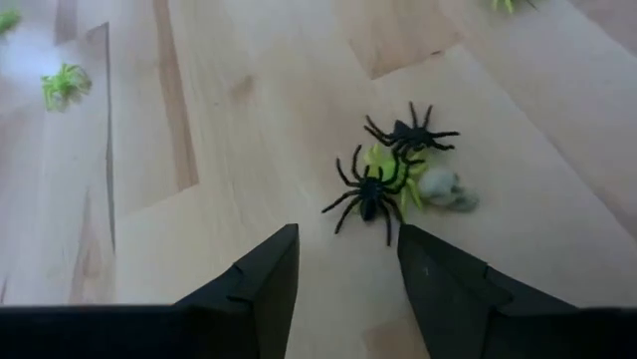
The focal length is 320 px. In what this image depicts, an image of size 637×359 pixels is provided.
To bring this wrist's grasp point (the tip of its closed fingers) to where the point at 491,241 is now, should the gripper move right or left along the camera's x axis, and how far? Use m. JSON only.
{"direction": "right", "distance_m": 0.045}

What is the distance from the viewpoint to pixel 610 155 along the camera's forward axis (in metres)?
0.107

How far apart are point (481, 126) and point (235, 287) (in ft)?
0.348

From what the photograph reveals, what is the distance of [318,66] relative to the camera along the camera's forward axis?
0.155m

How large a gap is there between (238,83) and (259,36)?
0.106 feet

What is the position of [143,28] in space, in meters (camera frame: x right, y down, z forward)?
(-0.113, -0.098, 0.203)

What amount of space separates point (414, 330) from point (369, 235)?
0.108 ft

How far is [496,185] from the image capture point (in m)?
0.111

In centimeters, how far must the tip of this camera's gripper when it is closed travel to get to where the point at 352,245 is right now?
0.6

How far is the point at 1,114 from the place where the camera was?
0.199 meters

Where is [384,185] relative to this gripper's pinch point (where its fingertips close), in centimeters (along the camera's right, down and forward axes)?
(1.3, -1.8, 0.6)

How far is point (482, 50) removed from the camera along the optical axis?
0.136 m

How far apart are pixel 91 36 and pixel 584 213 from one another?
28.5 cm

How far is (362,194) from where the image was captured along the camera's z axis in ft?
0.385

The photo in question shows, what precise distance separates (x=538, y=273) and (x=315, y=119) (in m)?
0.099

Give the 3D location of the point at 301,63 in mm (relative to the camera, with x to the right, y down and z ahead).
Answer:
(-10, -58, 158)

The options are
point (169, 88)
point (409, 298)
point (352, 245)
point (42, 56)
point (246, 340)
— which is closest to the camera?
point (246, 340)

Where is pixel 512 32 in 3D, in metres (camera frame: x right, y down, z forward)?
(0.082, -0.064, 0.137)

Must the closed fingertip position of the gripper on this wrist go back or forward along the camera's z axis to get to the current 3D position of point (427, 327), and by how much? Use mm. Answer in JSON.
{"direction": "back", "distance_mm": 27}

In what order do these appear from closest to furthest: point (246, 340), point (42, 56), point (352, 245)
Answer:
point (246, 340), point (352, 245), point (42, 56)

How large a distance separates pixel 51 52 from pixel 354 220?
0.242 m

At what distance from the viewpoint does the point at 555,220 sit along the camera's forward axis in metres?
0.103

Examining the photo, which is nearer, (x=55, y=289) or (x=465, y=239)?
(x=465, y=239)

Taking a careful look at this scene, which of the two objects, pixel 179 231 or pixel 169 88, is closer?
pixel 179 231

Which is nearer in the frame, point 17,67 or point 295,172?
point 295,172

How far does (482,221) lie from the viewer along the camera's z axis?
108mm

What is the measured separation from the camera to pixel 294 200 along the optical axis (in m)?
0.127
